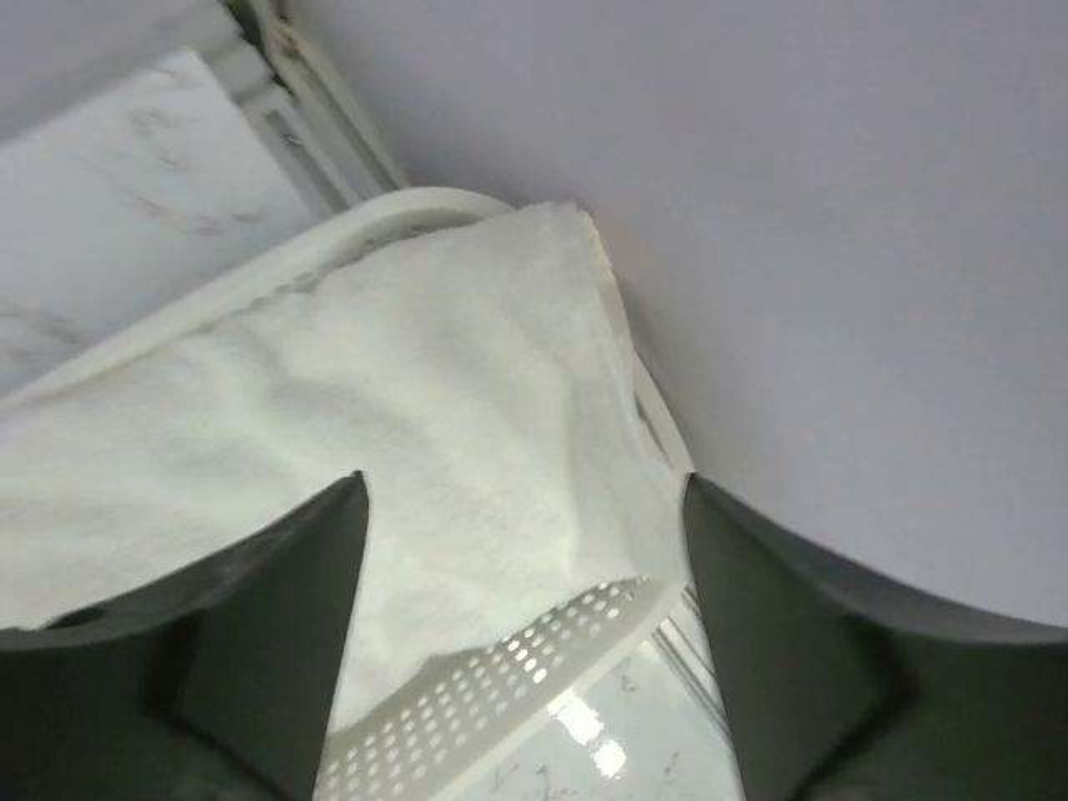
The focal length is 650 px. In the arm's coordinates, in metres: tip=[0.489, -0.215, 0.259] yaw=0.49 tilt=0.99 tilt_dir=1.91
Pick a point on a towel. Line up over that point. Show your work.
Towel: at (454, 366)
Where the gripper would land: (451, 484)
Gap right in the image ≈ 0.000 m
Gap up in the image ≈ 0.053 m
Image right, in the arm's axes = (cos(yaw), sin(yaw)) = (cos(0.49), sin(0.49)) = (0.882, 0.471)
Image up, in the arm's axes = (-sin(yaw), cos(yaw)) = (-0.471, 0.882)
Move = gap right × image right + gap up × image up = 0.000 × (0.882, 0.471) + 0.053 × (-0.471, 0.882) = (-0.025, 0.047) m
New position = tip + move = (0.489, -0.215) + (-0.025, 0.047) = (0.464, -0.168) m
Length of the move = √((-0.025)² + 0.047²) = 0.053 m
Lined up before moving (within 0.02 m)? 0.053 ≥ 0.02, so no
